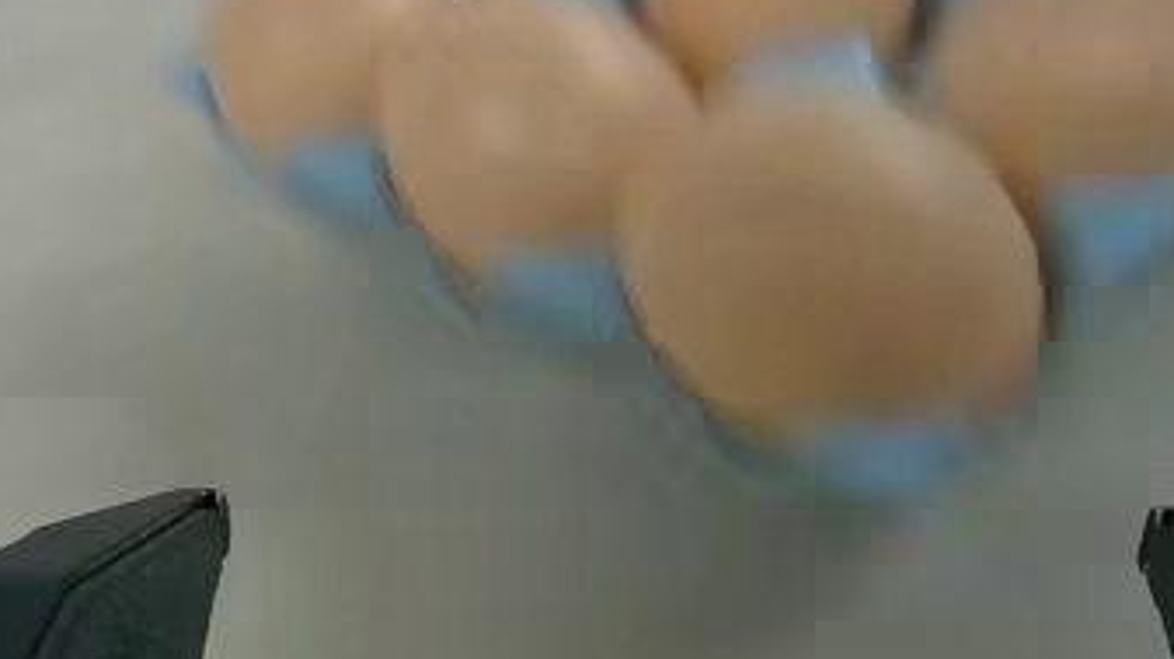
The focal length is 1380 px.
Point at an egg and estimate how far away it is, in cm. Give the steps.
Location: (837, 263)
Edge pixels: (628, 283), (1025, 233)
Size in the image = sqrt((1025 - 628)^2 + (283 - 233)^2) = 400 px
Physical size: about 4.4 cm
Depth = focal length * physical size / size in the image = 1380 * 4.4 / 400 = 15.2 cm
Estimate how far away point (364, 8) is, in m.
0.196
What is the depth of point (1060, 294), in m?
0.169
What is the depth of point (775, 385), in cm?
15.0
